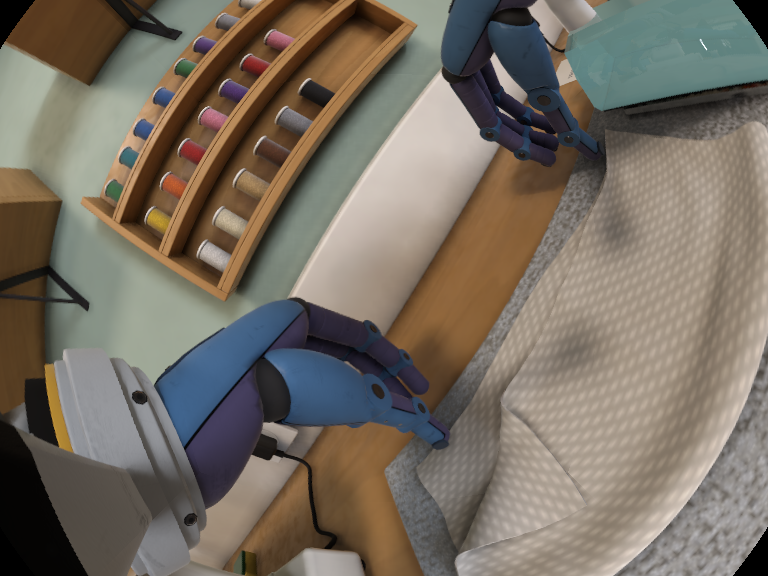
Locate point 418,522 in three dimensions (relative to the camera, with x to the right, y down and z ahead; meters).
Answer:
(0.024, 0.161, 0.137)

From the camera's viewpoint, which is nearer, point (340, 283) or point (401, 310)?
point (340, 283)

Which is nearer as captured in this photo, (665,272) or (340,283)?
(665,272)

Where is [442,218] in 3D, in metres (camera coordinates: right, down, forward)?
(0.076, -0.090, 0.341)

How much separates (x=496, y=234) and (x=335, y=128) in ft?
0.85

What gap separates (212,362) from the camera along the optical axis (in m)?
0.07

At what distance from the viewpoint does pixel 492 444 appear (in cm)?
13.3

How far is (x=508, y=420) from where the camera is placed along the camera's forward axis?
4.91 inches

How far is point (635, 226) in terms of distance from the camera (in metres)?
0.11

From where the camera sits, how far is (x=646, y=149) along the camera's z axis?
108 millimetres

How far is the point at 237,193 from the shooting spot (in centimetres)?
31.6

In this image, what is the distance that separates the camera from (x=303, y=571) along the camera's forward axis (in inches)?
4.87

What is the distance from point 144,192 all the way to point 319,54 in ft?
1.06

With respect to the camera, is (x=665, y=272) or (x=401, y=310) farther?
(x=401, y=310)

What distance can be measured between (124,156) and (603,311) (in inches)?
20.86

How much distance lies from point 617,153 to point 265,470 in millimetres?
613

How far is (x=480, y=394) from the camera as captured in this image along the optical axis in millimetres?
162

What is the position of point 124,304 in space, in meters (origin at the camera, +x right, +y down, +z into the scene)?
(-0.425, 0.027, 0.302)

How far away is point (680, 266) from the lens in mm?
76

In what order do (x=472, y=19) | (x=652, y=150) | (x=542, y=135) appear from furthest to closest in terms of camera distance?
1. (x=542, y=135)
2. (x=652, y=150)
3. (x=472, y=19)

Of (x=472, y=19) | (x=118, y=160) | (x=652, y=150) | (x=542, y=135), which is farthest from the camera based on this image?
(x=118, y=160)

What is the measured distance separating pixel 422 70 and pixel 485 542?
53.3cm

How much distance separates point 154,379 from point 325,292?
0.37 m
